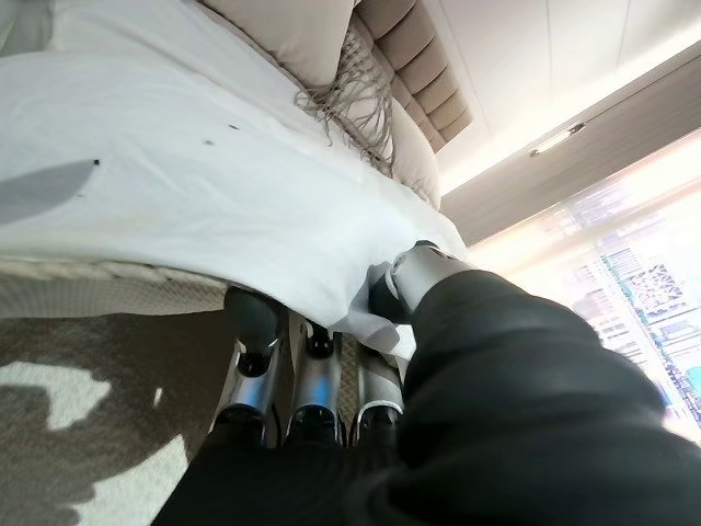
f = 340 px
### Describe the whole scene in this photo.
A black and silver robotic hand is at the edge of a bed, with its thumb against a white bedsheet. Pale pillows and a fringed throw lie near a padded beige headboard, and bright daylight comes through a window at the right. Sunlight and shadows fall across the greyish-brown floor.

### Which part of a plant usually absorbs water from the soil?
The roots usually absorb water from the soil.

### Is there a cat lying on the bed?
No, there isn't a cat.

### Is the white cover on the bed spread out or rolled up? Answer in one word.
Spread

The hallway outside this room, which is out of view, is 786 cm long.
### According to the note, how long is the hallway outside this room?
The hallway is 786 cm long.

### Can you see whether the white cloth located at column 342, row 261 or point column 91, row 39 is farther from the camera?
I'd go with point column 91, row 39.

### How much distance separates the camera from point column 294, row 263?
It's 9.9cm away.

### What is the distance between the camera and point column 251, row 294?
I'd estimate 9.0cm.

